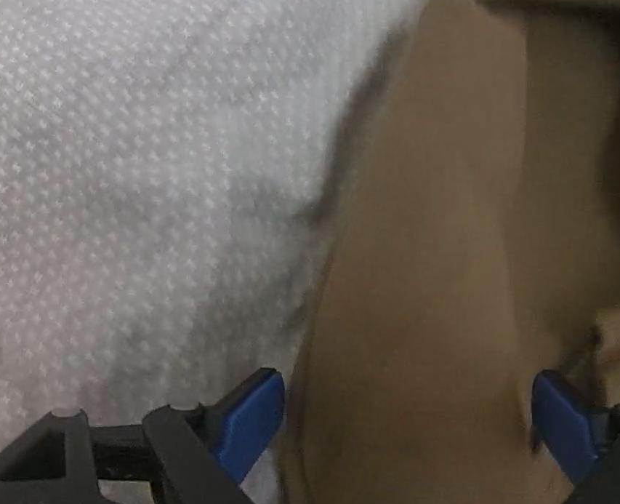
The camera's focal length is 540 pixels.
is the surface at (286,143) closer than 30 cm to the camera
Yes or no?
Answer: Yes.
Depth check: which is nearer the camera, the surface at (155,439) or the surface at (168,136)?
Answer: surface at (155,439)
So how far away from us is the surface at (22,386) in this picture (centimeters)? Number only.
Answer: 15.4
